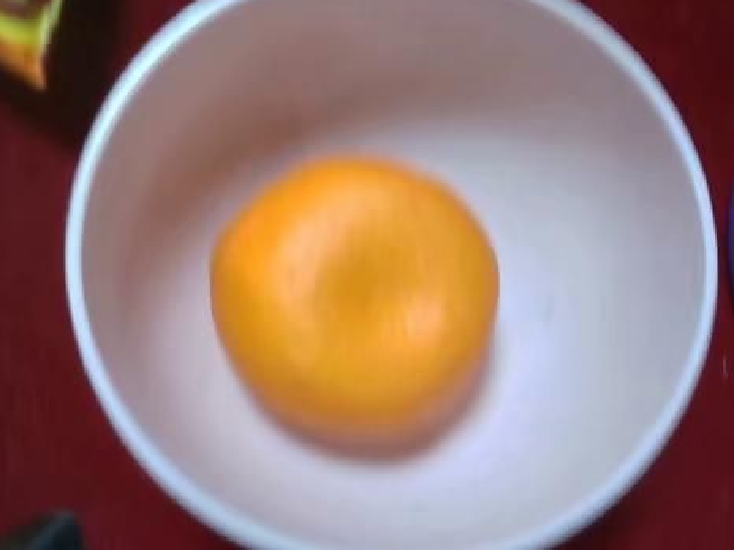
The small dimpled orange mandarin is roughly 7.0 cm across.
